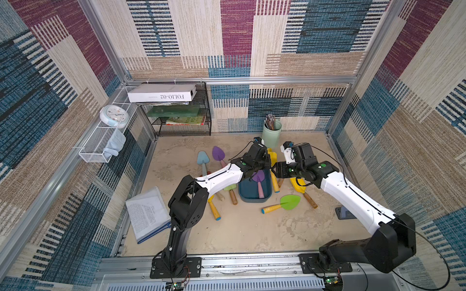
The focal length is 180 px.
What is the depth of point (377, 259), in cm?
43.8
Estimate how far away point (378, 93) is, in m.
0.842
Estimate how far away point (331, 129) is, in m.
1.228
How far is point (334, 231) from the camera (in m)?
0.841
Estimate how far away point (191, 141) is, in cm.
119.5
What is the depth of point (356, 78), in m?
0.947
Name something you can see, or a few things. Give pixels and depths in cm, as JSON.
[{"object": "colored pencils bundle", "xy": [270, 120], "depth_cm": 105.2}, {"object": "black wire shelf rack", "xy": [193, 119], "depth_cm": 103.3}, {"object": "green book on shelf", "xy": [156, 111], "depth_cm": 100.3}, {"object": "white folio box", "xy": [180, 92], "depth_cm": 79.9}, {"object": "open white book", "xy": [154, 219], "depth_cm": 87.5}, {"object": "colourful book on shelf", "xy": [196, 120], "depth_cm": 102.6}]
